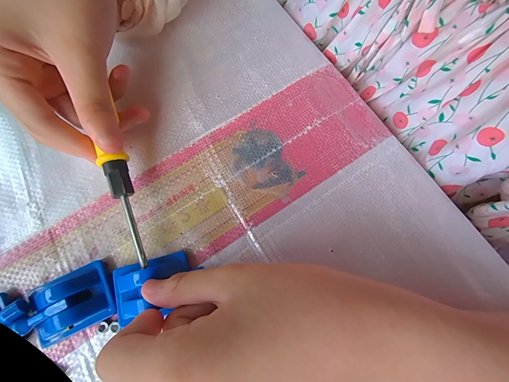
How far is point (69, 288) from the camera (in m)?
0.130
